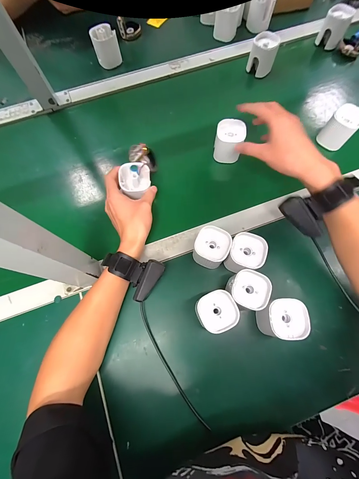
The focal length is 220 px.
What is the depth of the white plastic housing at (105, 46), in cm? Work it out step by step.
Endpoints: (98, 24), (113, 69)
True size ≈ 11.6 cm
Size in pixels = sqrt((113 - 98)^2 + (69 - 24)^2) = 47 px
Distance from the camera = focal length * true size / size in pixels = 220 * 11.6 / 47 = 54.3 cm
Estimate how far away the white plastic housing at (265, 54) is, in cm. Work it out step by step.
Endpoints: (270, 31), (255, 77)
True size ≈ 11.7 cm
Size in pixels = sqrt((270 - 255)^2 + (77 - 31)^2) = 48 px
Distance from the camera = focal length * true size / size in pixels = 220 * 11.7 / 48 = 53.6 cm
